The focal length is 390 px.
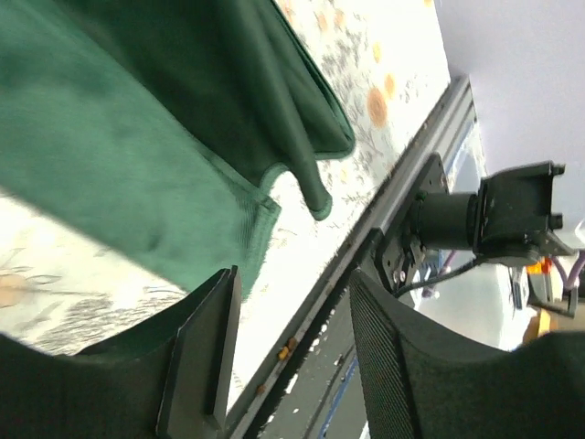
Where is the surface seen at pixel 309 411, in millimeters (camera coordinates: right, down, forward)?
(13, 147, 298)

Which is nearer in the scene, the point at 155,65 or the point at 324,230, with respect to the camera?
the point at 155,65

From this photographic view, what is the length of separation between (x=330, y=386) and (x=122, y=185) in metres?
0.231

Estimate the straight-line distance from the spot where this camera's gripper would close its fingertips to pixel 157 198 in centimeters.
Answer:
9.3

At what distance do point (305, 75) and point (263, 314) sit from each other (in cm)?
15.3

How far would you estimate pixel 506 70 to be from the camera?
0.589 m

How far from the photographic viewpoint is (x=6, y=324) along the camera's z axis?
153 millimetres

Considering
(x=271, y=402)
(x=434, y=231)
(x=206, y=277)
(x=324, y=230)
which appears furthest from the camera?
(x=434, y=231)

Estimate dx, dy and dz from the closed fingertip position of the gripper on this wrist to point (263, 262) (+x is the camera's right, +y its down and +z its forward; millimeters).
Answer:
(-19, 8, 111)

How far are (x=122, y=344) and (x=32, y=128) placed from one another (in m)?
0.127

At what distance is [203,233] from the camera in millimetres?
223

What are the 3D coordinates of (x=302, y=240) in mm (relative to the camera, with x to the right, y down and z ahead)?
(7, 15, 295)

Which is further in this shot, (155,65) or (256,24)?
(155,65)

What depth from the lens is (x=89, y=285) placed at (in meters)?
0.177

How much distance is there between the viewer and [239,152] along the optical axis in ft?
0.773

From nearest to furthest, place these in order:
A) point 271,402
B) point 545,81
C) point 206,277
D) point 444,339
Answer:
1. point 444,339
2. point 206,277
3. point 271,402
4. point 545,81

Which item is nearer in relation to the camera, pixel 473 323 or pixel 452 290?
pixel 452 290

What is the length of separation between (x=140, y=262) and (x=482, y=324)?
60.8 cm

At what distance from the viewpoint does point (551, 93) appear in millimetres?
579

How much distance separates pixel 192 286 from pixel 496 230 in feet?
0.905

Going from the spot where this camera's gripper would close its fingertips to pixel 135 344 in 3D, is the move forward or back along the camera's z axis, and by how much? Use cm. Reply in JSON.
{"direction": "back", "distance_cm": 7.4}

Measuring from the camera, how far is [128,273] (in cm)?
19.1

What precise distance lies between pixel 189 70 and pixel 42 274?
119 millimetres

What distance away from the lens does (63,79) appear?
0.556 feet

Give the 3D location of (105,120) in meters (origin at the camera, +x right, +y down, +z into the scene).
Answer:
(-0.087, -0.046, 0.184)

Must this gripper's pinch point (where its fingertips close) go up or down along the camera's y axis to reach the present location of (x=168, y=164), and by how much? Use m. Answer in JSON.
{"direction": "up", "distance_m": 0.050}

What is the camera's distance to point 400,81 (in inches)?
17.01
